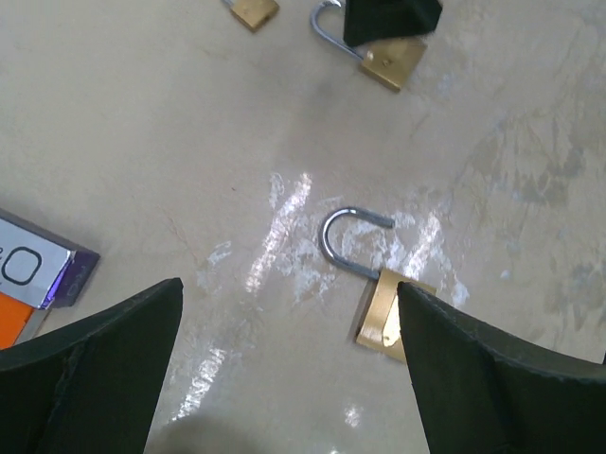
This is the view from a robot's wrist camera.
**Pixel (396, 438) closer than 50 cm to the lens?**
yes

